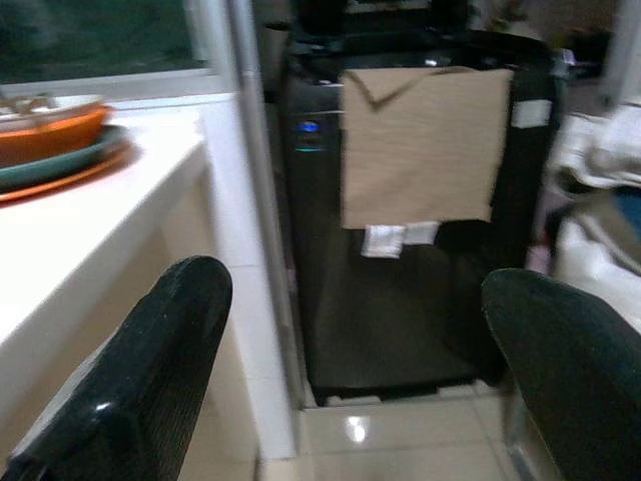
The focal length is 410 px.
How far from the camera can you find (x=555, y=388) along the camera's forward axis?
0.246 ft

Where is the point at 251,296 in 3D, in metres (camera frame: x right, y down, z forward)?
(-0.130, 0.100, 0.743)

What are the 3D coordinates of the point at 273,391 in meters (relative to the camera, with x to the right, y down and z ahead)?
(-0.105, 0.318, 0.862)

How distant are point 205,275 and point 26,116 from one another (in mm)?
431

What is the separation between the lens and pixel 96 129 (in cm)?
46.3

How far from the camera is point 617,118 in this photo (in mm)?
498

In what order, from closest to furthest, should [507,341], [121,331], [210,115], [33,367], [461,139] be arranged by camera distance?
[121,331]
[507,341]
[33,367]
[210,115]
[461,139]

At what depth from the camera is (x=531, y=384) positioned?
8.3 cm

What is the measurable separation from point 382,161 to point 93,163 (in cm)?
47.0

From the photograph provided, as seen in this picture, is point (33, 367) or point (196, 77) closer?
point (33, 367)

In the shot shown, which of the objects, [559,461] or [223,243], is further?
[223,243]

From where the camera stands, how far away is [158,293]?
80 millimetres

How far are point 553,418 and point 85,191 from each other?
1.451 ft

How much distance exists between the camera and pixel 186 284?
0.080 m

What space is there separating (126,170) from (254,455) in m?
0.716

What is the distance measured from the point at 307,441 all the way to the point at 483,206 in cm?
67.8

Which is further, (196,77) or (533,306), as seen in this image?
(196,77)

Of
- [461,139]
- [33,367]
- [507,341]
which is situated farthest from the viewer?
[461,139]

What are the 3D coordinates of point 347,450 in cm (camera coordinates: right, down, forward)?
(5.5, 49.2, 95.7)

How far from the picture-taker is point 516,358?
0.290ft

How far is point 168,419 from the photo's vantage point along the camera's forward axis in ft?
0.214

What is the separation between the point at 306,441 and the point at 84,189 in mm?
808

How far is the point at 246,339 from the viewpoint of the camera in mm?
792
